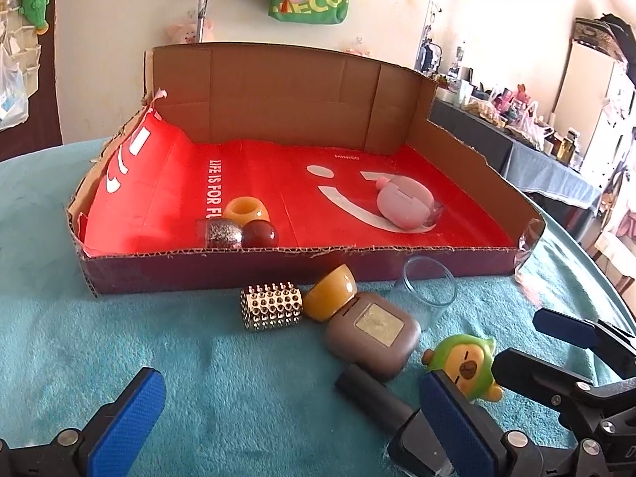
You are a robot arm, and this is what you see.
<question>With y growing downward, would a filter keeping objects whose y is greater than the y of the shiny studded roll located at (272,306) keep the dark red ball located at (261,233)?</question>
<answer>No.</answer>
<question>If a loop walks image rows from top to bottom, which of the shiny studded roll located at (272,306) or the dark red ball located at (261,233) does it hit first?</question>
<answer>The dark red ball.</answer>
